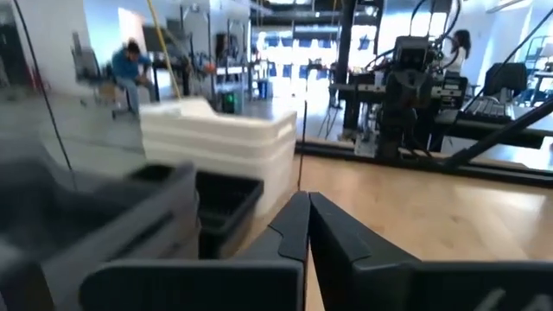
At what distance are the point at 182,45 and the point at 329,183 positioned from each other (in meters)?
4.026

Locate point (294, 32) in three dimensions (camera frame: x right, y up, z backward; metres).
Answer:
(0.226, 1.851, -4.101)

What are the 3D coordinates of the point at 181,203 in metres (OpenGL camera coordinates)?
(-0.058, -0.027, -0.168)

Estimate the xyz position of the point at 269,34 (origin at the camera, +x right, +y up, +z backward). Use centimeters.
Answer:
(-14.6, 184.6, -417.8)

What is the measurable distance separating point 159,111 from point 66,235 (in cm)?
18.4

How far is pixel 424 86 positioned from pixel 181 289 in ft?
1.757

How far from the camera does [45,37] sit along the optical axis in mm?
4036

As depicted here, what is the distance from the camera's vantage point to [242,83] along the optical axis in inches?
170.69

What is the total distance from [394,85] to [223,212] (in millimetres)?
369

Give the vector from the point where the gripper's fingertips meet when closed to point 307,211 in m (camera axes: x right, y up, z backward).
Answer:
(-0.001, 0.002, 0.021)

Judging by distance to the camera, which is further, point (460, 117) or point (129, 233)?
point (460, 117)

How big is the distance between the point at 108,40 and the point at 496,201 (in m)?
5.126

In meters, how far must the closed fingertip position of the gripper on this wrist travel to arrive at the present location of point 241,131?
0.252

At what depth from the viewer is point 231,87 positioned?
13.985 ft

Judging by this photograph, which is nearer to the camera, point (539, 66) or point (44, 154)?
point (44, 154)

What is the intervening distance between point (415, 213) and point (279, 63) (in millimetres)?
4114

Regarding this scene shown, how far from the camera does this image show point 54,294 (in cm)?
9.6

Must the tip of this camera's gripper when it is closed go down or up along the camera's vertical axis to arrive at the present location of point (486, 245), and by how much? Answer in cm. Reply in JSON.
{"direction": "down", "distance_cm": 10.7}

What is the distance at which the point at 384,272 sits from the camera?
0.140ft

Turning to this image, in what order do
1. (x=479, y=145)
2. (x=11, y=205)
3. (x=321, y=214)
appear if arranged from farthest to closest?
1. (x=479, y=145)
2. (x=11, y=205)
3. (x=321, y=214)

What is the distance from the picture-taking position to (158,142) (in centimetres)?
38.2

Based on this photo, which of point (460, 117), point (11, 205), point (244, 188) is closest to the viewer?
point (11, 205)

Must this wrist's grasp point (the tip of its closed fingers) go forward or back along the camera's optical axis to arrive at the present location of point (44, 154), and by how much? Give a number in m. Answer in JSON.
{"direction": "forward", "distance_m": 0.129}

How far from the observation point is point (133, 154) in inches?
112.84

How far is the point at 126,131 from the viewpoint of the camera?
363.5cm

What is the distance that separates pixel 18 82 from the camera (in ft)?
13.113

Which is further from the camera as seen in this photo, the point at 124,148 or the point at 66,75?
the point at 66,75
